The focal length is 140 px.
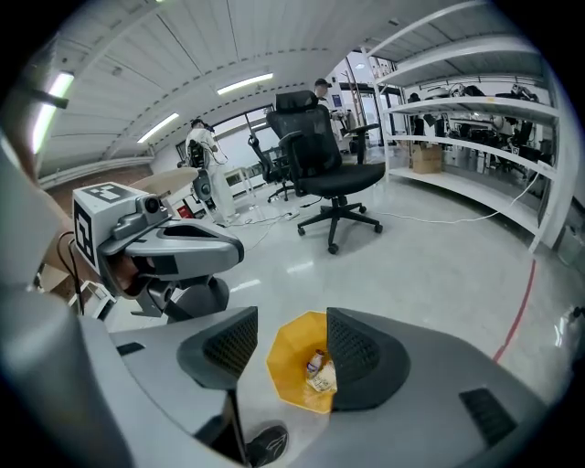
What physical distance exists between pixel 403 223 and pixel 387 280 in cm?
63.2

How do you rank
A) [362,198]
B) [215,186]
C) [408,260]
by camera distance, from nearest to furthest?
1. [408,260]
2. [362,198]
3. [215,186]

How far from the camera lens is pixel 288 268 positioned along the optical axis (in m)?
0.921

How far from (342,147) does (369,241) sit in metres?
4.914

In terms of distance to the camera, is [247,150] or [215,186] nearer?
[215,186]

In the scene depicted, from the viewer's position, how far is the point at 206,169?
177.4 centimetres

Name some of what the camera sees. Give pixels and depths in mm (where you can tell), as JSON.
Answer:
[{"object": "small bottle", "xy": [316, 363]}, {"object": "bin", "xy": [285, 358], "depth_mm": 322}, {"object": "crumpled pale wrapper", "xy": [327, 379]}]

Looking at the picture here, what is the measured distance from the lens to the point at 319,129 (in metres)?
0.926

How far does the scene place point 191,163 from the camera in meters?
1.637

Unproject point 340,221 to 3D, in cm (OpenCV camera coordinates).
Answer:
(46.5, -16.7, 123.0)

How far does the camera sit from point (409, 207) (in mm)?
1092

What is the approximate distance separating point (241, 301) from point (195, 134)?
2.315 m

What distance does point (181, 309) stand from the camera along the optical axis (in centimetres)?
58.8

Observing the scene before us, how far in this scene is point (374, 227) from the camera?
102.9 centimetres

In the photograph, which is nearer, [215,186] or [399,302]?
[399,302]

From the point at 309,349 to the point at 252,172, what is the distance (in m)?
5.194

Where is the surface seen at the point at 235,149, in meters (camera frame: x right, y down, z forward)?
(-1.882, -3.111, 4.092)

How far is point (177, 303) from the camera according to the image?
2.756 ft
